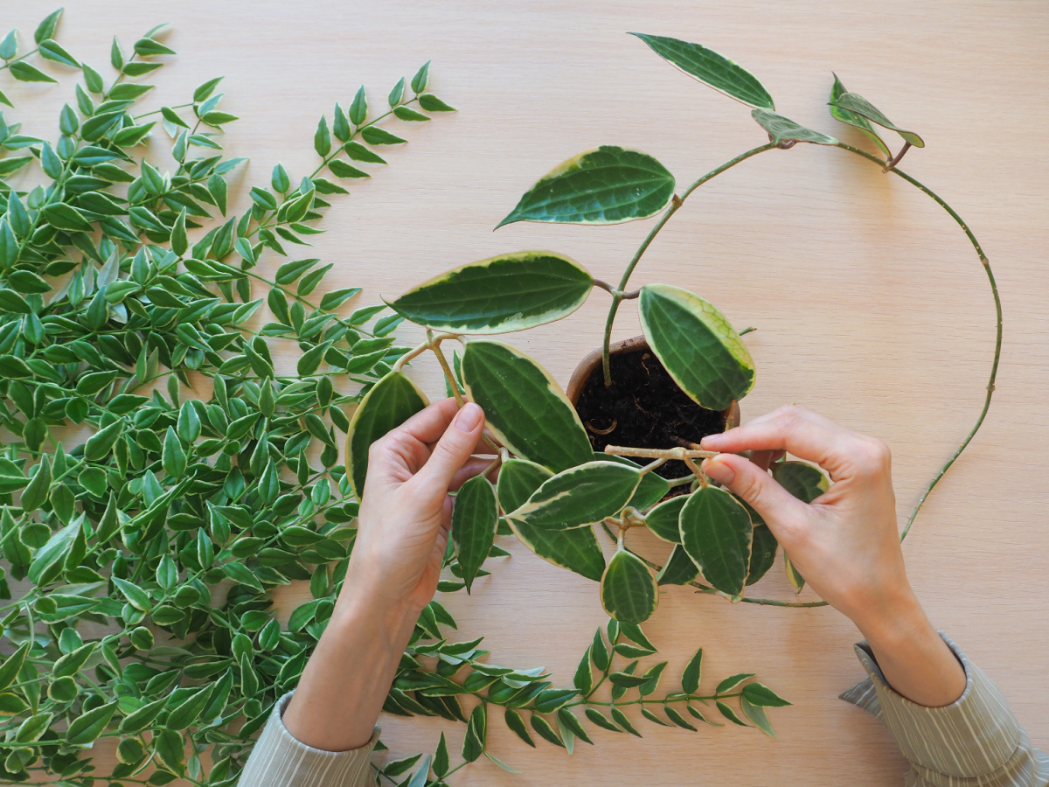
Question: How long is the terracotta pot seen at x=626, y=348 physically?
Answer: about 105 mm

